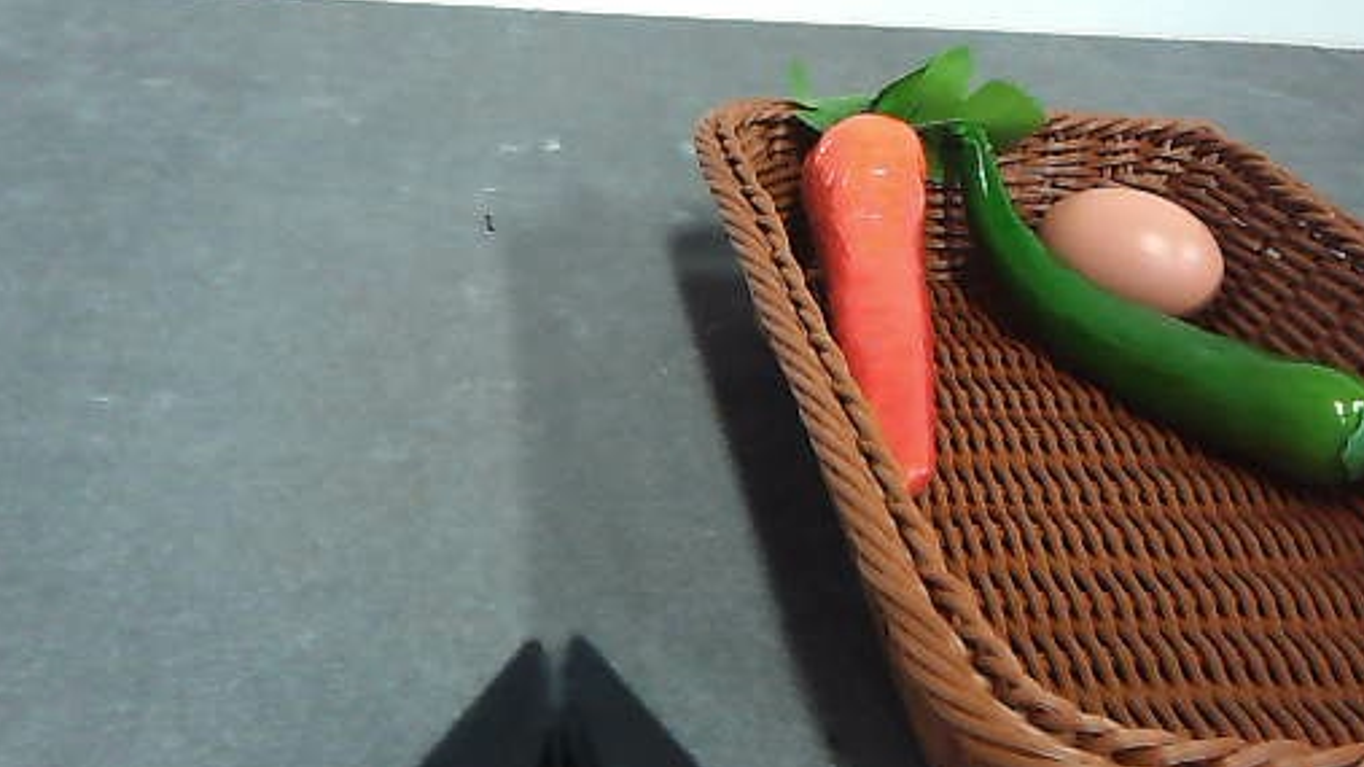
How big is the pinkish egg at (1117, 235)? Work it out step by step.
Physical span ≈ 5.7 cm
Endpoints: (1057, 205), (1220, 286)
Span in pixels = √((1220 − 1057)² + (286 − 205)²) = 182 px
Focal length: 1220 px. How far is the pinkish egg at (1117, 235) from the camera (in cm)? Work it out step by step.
Depth = focal length × physical span / span in pixels = 1220 × 5.7 / 182 = 38.2 cm
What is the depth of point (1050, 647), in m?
0.29
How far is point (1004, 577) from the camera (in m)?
0.31
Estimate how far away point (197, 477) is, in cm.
33.8
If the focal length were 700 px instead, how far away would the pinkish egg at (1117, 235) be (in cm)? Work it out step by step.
Depth = focal length × physical span / span in pixels = 700 × 5.7 / 182 = 21.9 cm
